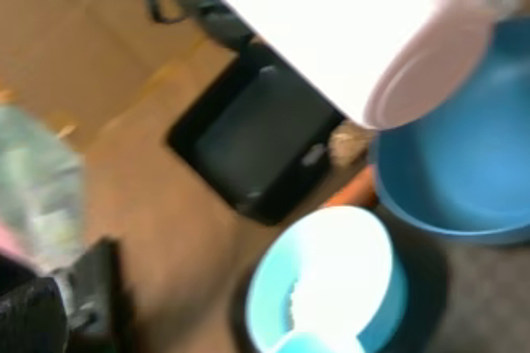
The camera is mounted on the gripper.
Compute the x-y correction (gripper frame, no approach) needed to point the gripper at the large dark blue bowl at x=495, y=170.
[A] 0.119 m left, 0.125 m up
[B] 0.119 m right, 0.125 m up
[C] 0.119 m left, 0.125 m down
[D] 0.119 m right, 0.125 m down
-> D
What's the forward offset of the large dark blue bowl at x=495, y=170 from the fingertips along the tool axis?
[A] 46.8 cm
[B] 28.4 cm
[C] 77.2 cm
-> B
